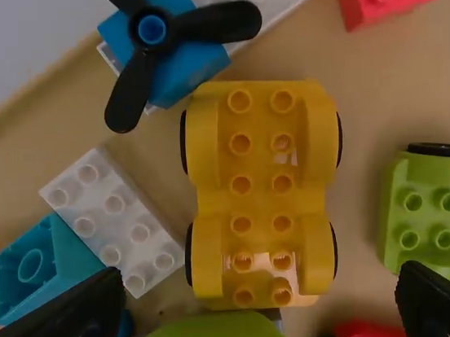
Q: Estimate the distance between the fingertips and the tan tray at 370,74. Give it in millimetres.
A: 108 mm
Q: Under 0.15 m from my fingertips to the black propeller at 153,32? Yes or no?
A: yes
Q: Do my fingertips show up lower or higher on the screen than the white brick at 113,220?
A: lower
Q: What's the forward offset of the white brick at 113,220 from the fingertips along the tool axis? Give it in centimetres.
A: 4.4 cm
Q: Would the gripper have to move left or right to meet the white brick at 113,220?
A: left
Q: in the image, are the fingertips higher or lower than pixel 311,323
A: higher
